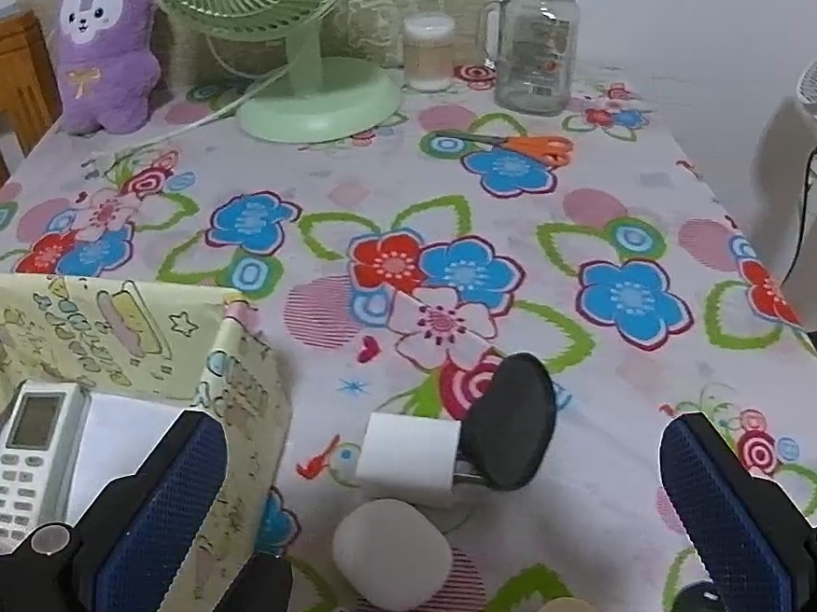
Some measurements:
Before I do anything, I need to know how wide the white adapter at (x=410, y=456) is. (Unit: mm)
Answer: 47 millimetres
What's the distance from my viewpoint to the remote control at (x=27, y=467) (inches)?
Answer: 9.3 inches
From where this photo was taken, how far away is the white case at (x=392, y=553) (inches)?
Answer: 9.2 inches
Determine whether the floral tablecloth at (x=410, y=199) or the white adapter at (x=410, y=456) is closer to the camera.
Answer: the white adapter
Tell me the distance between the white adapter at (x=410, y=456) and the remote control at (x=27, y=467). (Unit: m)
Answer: 0.210 metres
